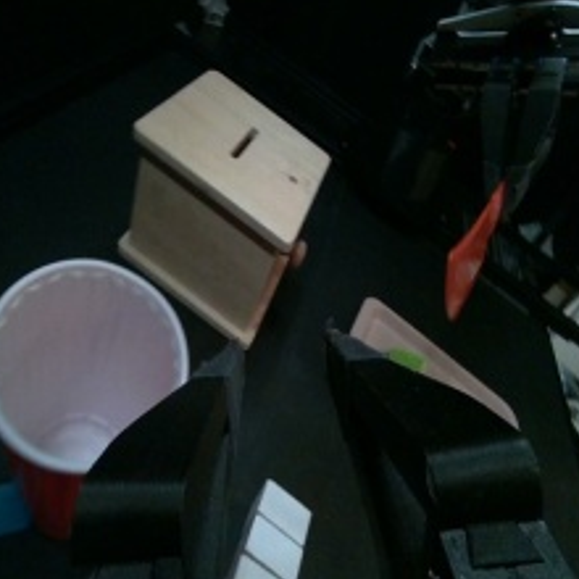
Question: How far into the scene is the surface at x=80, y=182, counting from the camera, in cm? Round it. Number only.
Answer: 48

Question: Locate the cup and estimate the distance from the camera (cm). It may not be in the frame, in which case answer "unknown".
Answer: x=77, y=382, 29 cm

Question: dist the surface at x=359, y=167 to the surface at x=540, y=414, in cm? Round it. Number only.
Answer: 40

